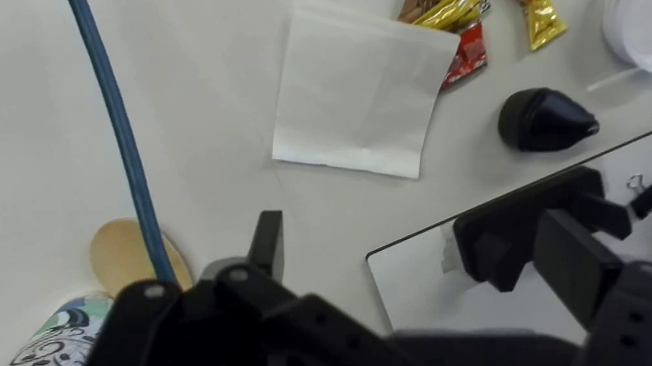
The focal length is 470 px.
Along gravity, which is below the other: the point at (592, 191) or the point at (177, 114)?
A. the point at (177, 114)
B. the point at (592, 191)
A.
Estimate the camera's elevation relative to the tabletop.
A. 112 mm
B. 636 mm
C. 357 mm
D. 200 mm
C.
